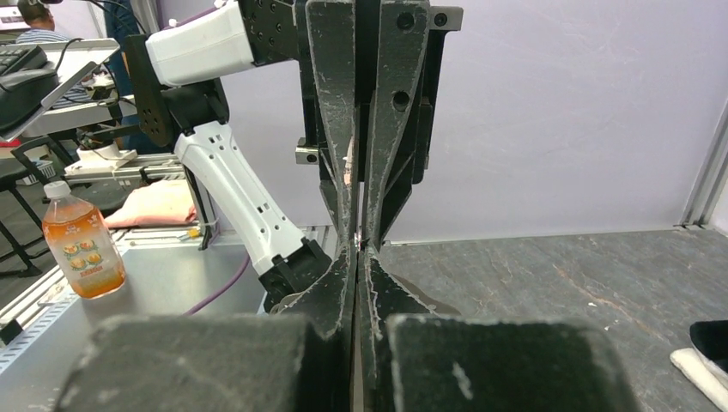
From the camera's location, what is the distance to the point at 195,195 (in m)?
0.745

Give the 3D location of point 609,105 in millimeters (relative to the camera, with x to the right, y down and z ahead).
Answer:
(450, -186, 670)

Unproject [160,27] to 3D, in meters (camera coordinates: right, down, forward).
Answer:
(-0.341, -0.304, 0.623)

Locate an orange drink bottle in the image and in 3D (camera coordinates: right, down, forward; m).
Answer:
[81,248], at (-0.451, 0.066, 0.592)

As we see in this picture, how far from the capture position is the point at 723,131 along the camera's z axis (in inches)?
26.50

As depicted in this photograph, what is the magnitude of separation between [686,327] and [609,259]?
15.6cm

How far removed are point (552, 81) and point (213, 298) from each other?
27.54 inches

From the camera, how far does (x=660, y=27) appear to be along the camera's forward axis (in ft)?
1.993

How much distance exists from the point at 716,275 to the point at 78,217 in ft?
3.346

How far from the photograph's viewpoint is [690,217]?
756 millimetres

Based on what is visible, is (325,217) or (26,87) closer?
(26,87)

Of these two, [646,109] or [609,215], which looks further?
[609,215]

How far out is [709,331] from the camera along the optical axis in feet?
1.439

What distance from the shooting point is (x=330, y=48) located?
0.525 ft

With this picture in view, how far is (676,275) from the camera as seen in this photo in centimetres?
59.1

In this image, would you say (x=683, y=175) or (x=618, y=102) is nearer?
(x=618, y=102)

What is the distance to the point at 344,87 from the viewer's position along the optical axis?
6.43 inches

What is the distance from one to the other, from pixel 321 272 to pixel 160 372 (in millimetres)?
437
